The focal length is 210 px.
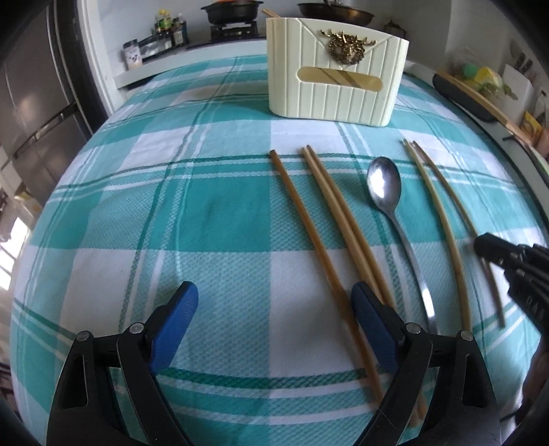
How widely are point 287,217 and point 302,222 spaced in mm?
11

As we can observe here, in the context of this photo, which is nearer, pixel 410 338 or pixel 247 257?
pixel 410 338

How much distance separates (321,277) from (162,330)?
0.298 feet

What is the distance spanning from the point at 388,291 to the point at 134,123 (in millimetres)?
394

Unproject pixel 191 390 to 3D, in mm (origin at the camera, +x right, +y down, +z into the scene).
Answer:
(-44, 89, 83)

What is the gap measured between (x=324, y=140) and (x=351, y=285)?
0.491 feet

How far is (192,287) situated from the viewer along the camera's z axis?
107 mm

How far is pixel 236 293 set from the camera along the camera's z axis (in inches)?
4.62

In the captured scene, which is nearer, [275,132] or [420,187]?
[420,187]

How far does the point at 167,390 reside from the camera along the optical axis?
8.1 cm

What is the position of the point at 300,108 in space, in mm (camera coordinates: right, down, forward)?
(33, -138, 219)

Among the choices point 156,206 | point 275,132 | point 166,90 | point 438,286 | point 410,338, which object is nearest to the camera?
point 410,338

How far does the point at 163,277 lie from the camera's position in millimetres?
122

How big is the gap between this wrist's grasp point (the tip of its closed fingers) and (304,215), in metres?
0.050

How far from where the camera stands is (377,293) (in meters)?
0.110

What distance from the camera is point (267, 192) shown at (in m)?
0.161

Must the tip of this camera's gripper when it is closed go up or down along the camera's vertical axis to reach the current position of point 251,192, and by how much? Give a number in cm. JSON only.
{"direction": "up", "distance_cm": 6.1}

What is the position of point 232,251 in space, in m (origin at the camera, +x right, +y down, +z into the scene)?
(-0.026, 0.016, 0.133)

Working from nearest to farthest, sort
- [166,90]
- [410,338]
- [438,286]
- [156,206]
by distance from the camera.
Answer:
1. [410,338]
2. [438,286]
3. [156,206]
4. [166,90]

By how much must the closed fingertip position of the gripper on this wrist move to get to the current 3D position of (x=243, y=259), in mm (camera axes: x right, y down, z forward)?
(-18, -15, -1)

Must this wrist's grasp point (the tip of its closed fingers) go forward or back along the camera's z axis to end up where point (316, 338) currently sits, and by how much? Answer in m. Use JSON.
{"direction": "back", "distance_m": 0.029}

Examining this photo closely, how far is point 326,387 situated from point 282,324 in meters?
0.044

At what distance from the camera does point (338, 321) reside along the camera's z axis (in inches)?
4.17

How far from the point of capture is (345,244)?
134mm

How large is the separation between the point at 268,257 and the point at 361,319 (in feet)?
0.217

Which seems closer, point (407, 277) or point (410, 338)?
point (410, 338)

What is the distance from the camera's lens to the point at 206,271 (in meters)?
0.125
